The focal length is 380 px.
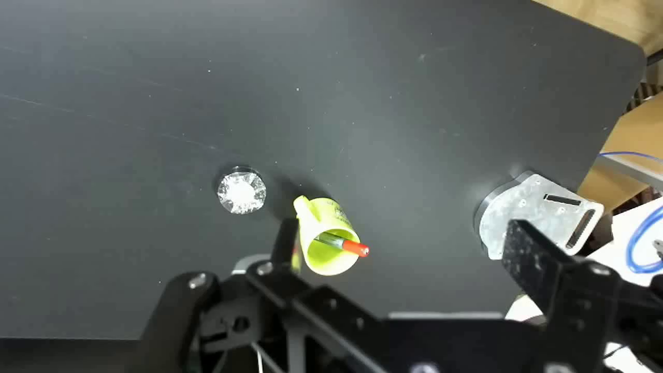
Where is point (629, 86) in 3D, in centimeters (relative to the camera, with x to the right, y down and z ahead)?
(54.1, -18.7, 69.4)

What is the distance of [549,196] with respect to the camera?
0.748 metres

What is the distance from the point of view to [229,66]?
20.07 inches

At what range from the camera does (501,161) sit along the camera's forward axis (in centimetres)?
69.6

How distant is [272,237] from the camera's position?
646mm

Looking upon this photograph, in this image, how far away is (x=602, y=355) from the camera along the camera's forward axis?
2.92 inches

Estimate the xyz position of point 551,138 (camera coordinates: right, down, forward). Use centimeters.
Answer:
(40.2, -9.3, 70.0)

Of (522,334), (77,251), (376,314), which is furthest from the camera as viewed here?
(376,314)

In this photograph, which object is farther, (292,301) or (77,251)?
(77,251)

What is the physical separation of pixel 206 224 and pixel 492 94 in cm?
51.2

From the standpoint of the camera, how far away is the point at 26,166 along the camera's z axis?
0.505 meters

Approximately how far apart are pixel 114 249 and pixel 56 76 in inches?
10.35

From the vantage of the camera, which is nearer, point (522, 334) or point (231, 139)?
point (522, 334)

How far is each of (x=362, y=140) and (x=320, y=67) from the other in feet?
0.435

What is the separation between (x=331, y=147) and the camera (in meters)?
0.600

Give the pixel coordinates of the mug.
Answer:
[326, 222]

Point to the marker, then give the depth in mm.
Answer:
[345, 243], 574 mm

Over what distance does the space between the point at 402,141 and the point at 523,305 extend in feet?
1.845

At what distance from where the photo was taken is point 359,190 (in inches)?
25.49
